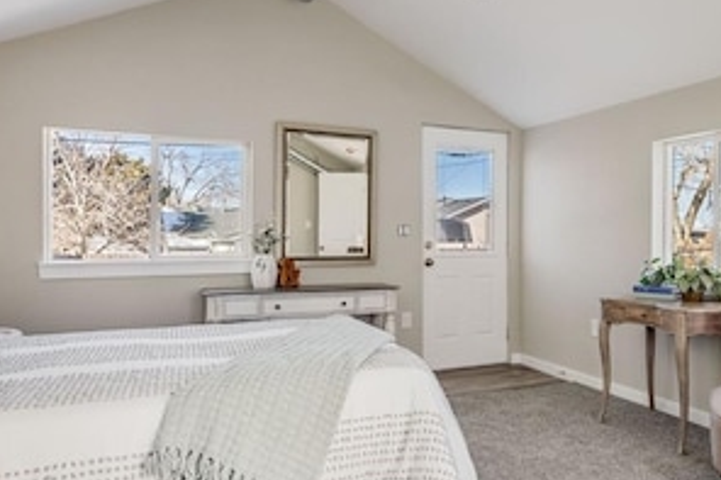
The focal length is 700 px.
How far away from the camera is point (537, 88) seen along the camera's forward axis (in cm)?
496

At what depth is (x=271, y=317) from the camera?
4.89 meters

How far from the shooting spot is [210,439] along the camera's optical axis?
224 centimetres

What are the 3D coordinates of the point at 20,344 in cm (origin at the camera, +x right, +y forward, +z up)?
(-131, 322, -42)

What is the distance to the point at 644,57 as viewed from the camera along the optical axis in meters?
3.88

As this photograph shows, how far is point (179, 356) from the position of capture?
2.78 metres

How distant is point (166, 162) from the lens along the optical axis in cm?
508

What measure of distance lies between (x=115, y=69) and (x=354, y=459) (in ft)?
11.4

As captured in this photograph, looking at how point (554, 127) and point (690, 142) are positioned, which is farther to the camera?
point (554, 127)

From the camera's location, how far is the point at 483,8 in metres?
4.27

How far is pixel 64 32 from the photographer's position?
4889 mm

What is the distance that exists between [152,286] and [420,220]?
1.93 m

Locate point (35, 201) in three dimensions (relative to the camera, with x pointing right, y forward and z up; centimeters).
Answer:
(-190, 486, 24)

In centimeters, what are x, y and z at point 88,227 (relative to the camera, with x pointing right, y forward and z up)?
(-165, 499, 8)

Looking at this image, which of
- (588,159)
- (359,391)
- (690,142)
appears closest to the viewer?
(359,391)

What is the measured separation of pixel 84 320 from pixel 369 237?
1.91 m

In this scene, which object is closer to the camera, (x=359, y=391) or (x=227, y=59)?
(x=359, y=391)

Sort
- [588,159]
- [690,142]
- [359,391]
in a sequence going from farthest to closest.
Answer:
[588,159]
[690,142]
[359,391]

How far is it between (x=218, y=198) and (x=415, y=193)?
1.43m

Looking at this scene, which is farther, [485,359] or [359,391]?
[485,359]

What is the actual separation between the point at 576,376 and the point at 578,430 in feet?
4.05

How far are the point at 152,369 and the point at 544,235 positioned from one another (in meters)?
3.66

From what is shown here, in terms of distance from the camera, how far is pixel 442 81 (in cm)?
560
